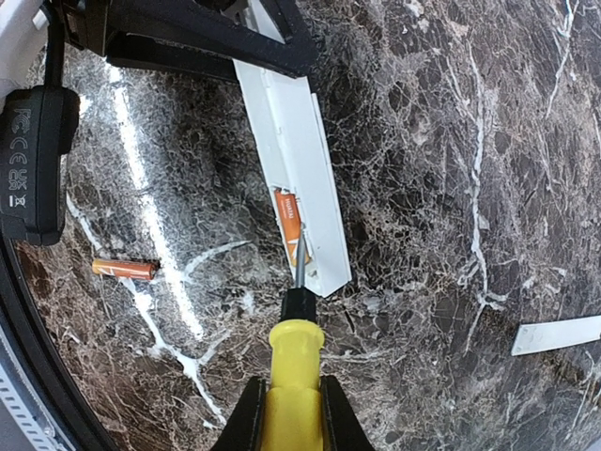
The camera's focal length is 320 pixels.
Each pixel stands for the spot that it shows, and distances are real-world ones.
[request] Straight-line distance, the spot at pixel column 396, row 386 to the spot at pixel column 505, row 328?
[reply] 4.0in
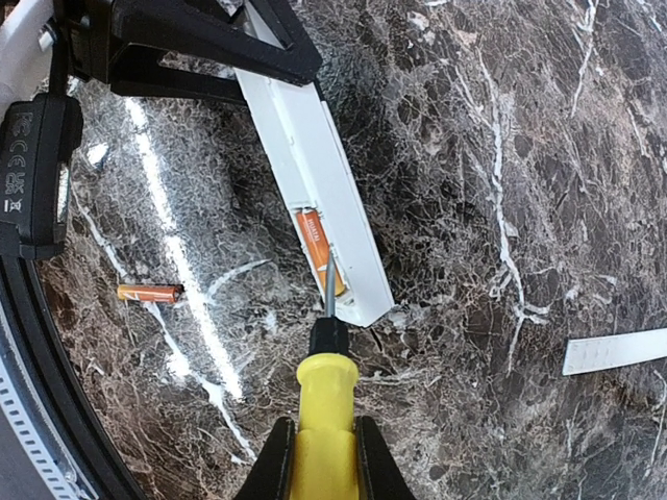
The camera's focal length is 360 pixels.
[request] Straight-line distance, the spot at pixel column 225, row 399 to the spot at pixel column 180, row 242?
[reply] 4.3in
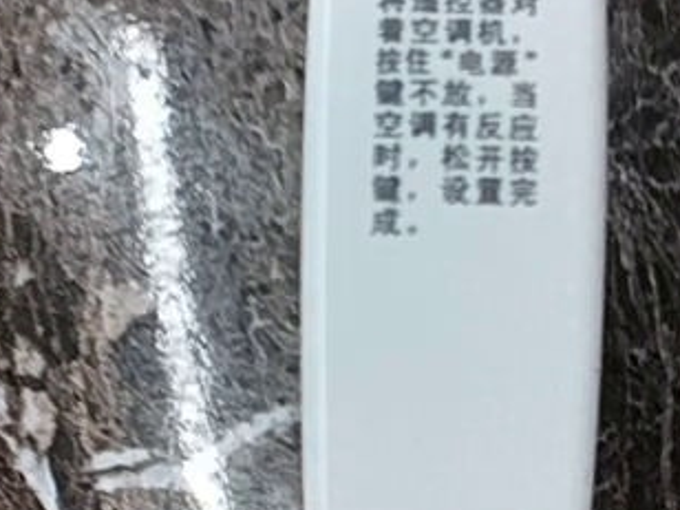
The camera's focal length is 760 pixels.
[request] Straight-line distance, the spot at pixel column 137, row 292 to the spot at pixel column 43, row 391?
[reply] 1.3in
